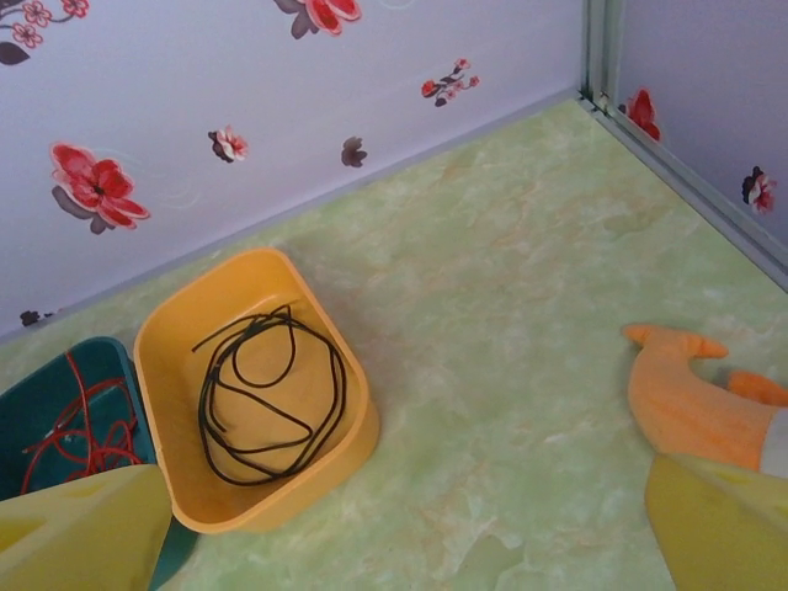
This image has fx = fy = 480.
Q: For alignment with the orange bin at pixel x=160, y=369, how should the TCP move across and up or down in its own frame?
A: 22.3 cm to the left, 17.6 cm down
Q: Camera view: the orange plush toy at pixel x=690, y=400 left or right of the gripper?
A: Right
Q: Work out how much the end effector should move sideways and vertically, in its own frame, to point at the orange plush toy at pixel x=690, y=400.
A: 17.3 cm to the right, 10.3 cm down
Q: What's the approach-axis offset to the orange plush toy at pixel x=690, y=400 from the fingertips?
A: Approx. 16.3 cm
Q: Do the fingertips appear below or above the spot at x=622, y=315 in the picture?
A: Below
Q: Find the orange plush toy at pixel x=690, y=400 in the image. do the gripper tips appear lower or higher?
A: Lower
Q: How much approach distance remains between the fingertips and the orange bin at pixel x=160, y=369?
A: Approx. 30.5 cm
